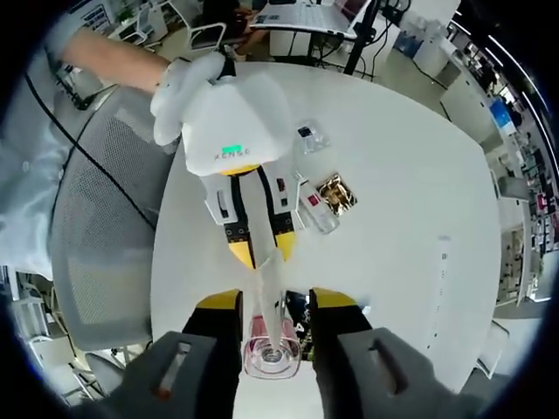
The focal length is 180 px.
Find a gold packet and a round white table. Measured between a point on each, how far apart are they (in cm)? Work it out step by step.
Gold packet: pixel (335, 194), depth ~ 29.5 cm
Round white table: pixel (410, 148), depth ~ 33.9 cm
Gap in the image plane ~ 25.3 cm
Depth gap = 33.9 - 29.5 = 4.4 cm
Total distance = sqrt(gap in the image plane**2 + depth gap**2) = sqrt(25.3**2 + 4.4**2) = 25.7 cm
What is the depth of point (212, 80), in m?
0.081
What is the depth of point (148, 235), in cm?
31.0
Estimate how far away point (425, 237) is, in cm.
28.8
